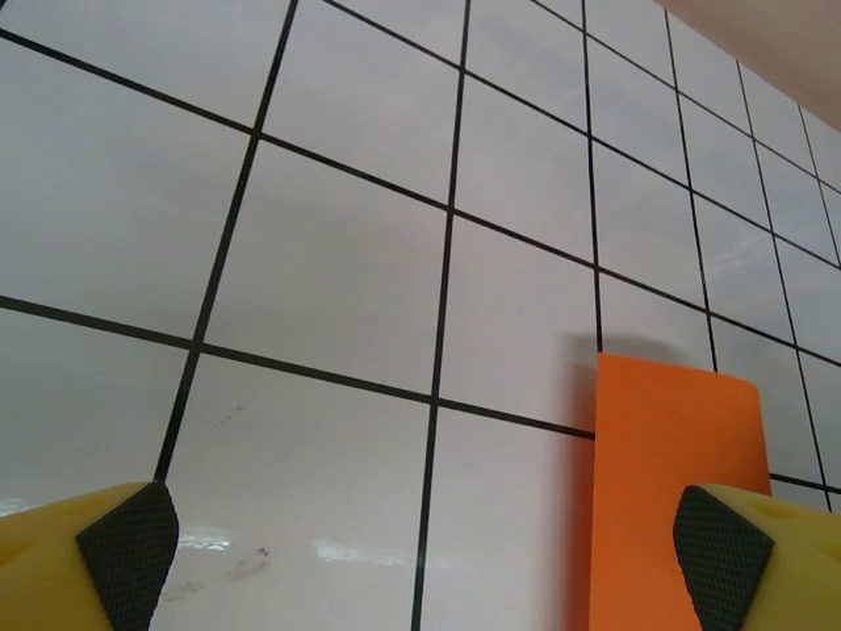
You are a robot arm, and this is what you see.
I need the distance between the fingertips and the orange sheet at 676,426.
8.3 in, roughly.
